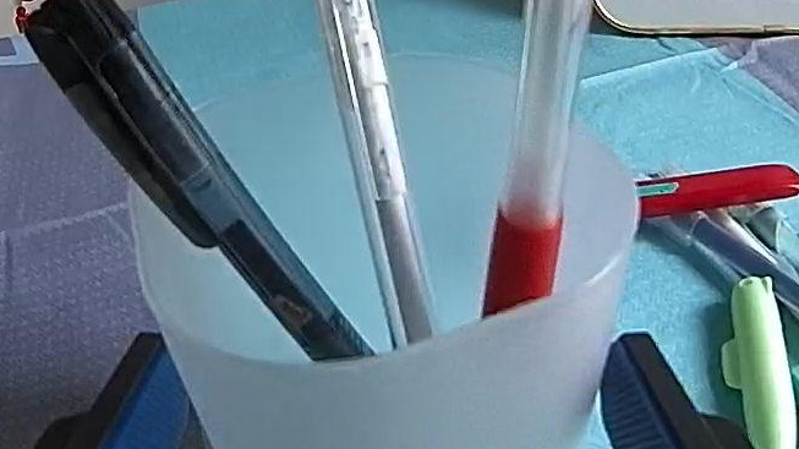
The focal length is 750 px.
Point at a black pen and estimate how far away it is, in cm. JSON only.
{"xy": [180, 164], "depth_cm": 10.8}
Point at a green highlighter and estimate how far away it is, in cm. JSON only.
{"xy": [759, 372], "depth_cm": 17.0}
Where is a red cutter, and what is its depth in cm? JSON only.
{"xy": [716, 190], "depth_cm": 22.2}
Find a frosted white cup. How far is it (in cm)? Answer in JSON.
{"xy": [388, 434], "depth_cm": 8.8}
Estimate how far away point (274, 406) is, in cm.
8.5
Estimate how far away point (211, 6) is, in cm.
40.0
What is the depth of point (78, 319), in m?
0.210
